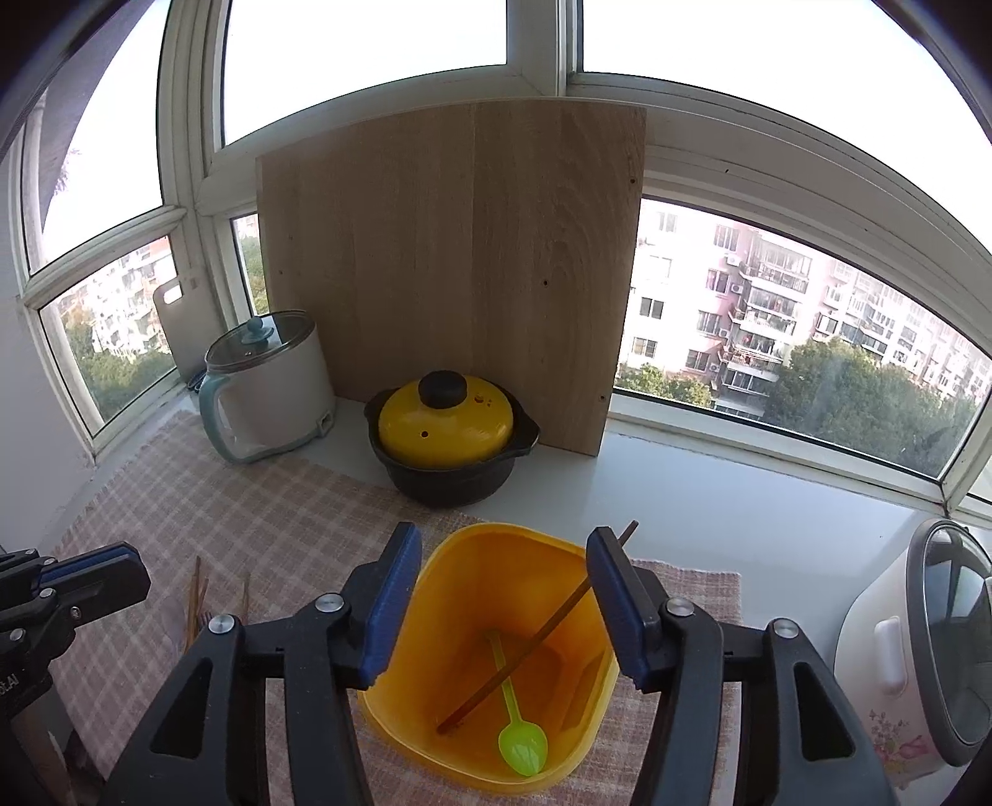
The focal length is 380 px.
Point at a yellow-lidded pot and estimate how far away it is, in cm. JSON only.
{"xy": [446, 421], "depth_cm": 37.2}
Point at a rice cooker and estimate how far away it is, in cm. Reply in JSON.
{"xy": [266, 395], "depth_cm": 41.2}
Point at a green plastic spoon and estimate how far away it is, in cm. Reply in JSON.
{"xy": [521, 739], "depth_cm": 14.6}
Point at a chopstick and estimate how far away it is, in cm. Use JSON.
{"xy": [570, 602], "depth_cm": 20.1}
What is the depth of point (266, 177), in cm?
40.0
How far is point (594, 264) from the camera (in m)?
0.352
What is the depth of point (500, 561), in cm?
23.6
